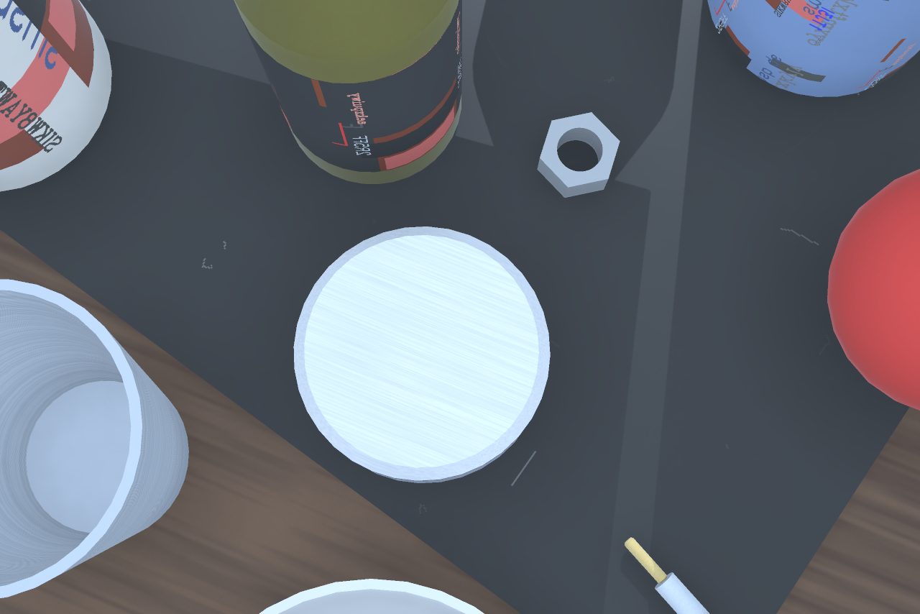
Q: What depth would a depth sensor at the camera report for the cup at <75, 439>? [meters]
A: 0.392 m
Q: Depth to the nut at <588, 134>, please. [meters]
A: 0.406 m
Q: From the nut at <588, 134>, how far is the plug at <667, 583>? [meters]
A: 0.161 m
Q: Any idea how far point <622, 103> is from the cup at <75, 439>? [meters]
A: 0.233 m
Q: Could you work out the distance between point <260, 472> and the can at <422, 354>? [meters]
A: 0.078 m
Q: So how far away from us is the plug at <667, 583> in this picture? [meters]
A: 0.377 m
Q: Estimate the camera's range to point <491, 602>. [meters]
A: 0.386 m
Q: Point <451, 49> — depth? [meters]
A: 0.336 m
